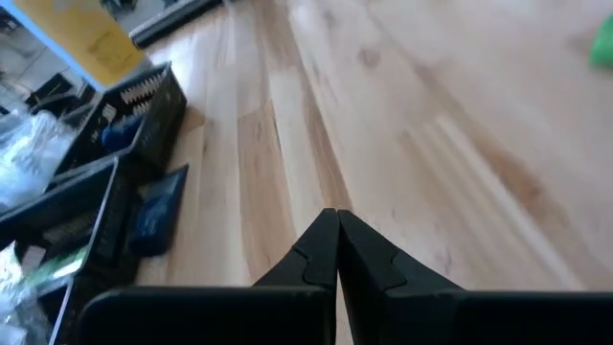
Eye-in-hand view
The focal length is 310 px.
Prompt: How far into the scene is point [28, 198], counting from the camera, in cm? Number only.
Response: 34.8

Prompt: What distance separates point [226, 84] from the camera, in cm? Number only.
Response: 40.1

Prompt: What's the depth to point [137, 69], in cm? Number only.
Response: 55.0

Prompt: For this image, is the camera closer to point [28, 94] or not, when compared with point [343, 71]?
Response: No.

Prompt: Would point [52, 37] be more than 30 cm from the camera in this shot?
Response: Yes.

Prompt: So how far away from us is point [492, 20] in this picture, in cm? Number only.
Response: 26.5

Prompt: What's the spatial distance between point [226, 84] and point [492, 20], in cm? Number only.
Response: 29.8

